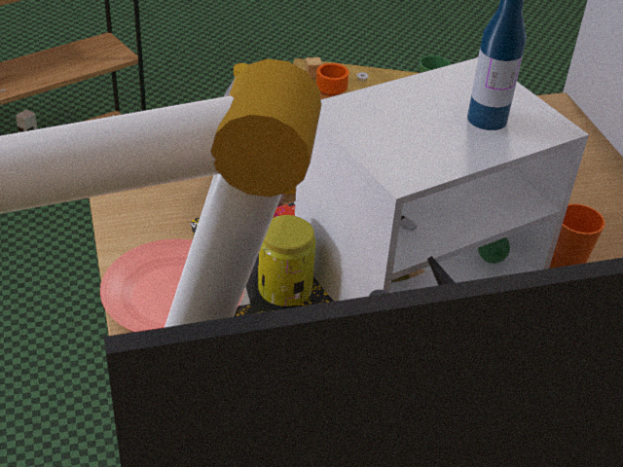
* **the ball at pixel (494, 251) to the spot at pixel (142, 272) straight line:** 0.57 m
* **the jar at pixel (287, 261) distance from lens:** 1.40 m
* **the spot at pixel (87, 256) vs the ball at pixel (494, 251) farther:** The spot at pixel (87, 256)
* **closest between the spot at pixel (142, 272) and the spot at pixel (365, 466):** The spot at pixel (365, 466)
